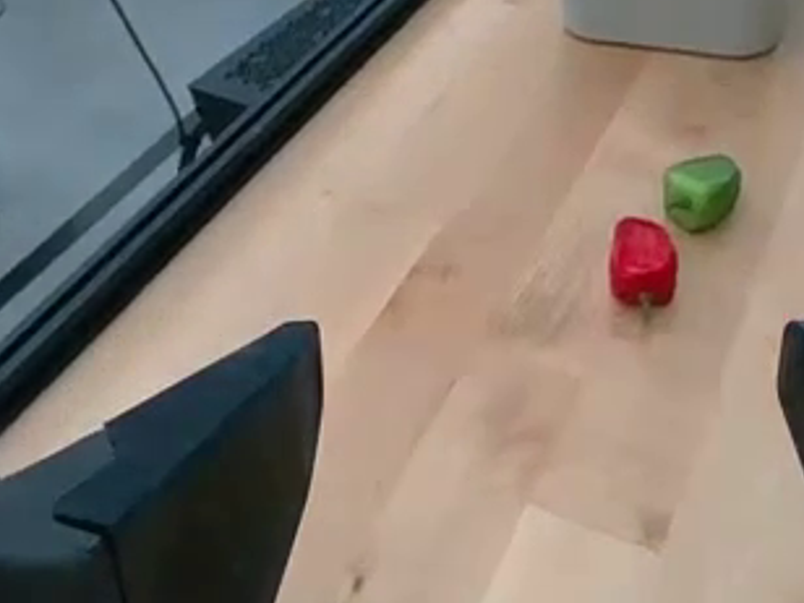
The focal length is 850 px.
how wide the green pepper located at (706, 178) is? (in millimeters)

34 millimeters

